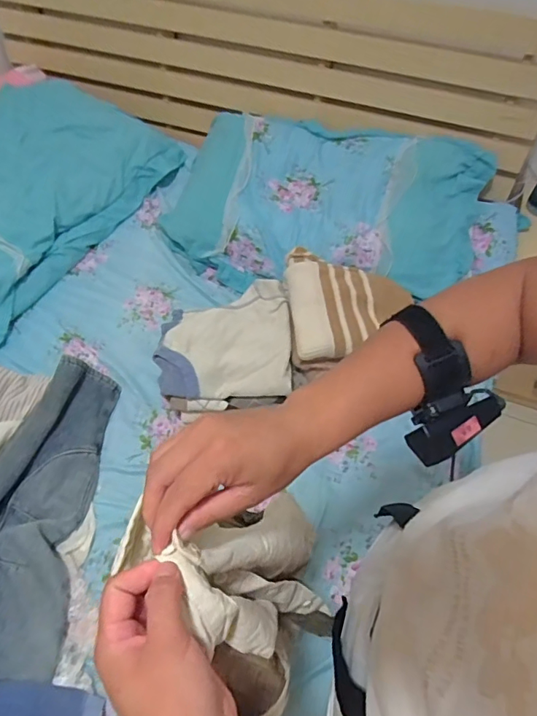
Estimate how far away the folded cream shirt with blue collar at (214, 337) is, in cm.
92.0
